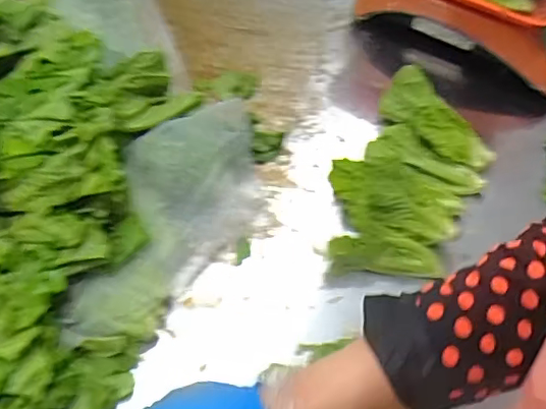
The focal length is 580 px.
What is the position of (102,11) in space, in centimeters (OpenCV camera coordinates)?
(-19.6, -22.1, 66.1)

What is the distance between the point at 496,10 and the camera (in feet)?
2.09

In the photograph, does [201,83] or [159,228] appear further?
[201,83]

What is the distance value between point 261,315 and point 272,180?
0.523ft

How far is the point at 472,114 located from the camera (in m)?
0.74

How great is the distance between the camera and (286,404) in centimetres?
32.8

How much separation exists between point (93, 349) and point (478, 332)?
316mm

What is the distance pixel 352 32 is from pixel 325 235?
31.3cm

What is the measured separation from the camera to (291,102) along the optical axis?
0.69 metres

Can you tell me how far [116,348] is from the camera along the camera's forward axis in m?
0.49

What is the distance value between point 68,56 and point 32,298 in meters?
0.21

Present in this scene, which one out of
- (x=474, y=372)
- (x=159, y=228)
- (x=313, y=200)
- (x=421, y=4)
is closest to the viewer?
(x=474, y=372)

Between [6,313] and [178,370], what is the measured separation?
6.35 inches

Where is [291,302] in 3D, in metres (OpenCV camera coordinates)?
(0.018, 0.095, 0.554)

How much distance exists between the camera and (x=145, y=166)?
1.777 feet

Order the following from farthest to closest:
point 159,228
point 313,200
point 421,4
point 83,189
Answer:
point 421,4
point 313,200
point 159,228
point 83,189

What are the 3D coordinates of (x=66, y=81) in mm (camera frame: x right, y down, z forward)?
(-176, -105, 491)

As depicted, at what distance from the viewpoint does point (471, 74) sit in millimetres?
756

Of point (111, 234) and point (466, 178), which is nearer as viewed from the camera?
point (111, 234)

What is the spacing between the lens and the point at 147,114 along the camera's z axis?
58.1 centimetres

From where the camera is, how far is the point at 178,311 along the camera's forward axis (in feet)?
1.80

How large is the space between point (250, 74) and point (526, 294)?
1.549 ft

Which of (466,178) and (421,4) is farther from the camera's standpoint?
(421,4)
